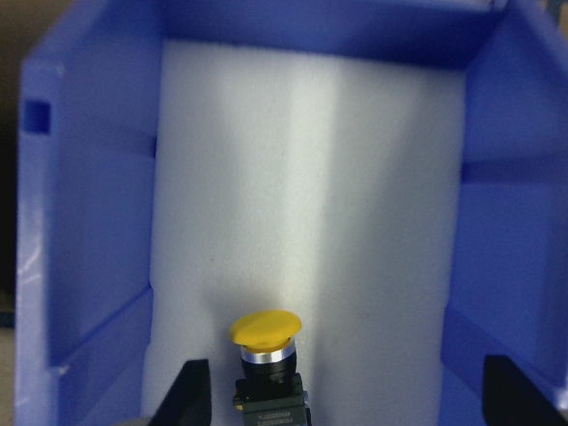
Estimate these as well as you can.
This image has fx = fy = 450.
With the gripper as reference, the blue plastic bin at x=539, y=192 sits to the right.
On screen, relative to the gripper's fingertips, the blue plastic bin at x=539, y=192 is higher.
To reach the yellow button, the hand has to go left.
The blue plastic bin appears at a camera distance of 203 millimeters.
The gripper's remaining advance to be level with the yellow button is 86 millimeters.
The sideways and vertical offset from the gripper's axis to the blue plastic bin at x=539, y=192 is 92 millimeters right and 61 millimeters up.
